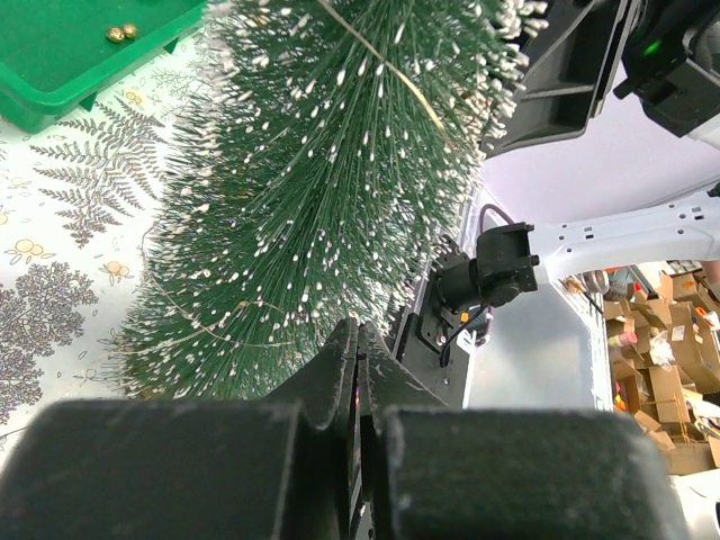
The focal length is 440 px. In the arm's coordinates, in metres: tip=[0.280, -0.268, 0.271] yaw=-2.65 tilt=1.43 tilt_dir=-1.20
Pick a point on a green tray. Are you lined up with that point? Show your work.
Green tray: at (59, 59)
Spot straight below the gripper: (355, 331)
Error right in the image ≈ -0.139 m
Error up in the image ≈ 0.292 m
Image right, in the arm's axes = (cos(yaw), sin(yaw)) = (cos(-2.65), sin(-2.65)) = (-0.882, -0.472)
Image up, in the arm's axes = (-sin(yaw), cos(yaw)) = (0.472, -0.882)
Move = error right × image right + error up × image up = -0.139 × (-0.882, -0.472) + 0.292 × (0.472, -0.882) = (0.260, -0.192) m
Target = tip + move = (0.280, -0.268) + (0.260, -0.192) = (0.540, -0.460) m
Length of the move = √(0.260² + (-0.192)²) = 0.323 m
Lined up (within 0.02 m)? 0.323 ≥ 0.02, so no
